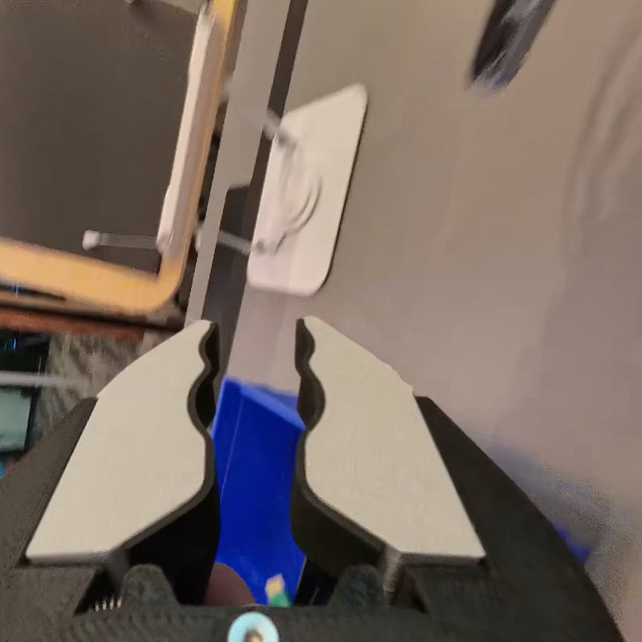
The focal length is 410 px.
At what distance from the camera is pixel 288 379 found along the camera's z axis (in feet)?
1.611

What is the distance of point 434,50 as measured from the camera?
413mm

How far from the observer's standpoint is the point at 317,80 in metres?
0.537

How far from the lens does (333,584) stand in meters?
0.341

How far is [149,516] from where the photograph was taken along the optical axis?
61 millimetres

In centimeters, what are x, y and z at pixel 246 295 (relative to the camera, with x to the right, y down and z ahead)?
(-11.2, -3.3, 58.4)

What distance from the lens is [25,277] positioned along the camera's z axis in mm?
396

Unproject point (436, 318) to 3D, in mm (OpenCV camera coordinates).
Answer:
(91, 2, 363)

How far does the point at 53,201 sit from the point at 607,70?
458mm

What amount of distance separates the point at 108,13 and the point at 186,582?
19.08 inches

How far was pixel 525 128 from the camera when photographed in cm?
34.0

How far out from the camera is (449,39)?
0.403 meters

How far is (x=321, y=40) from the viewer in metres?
0.541

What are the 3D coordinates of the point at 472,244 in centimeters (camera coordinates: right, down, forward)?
(11.3, -5.6, 35.3)
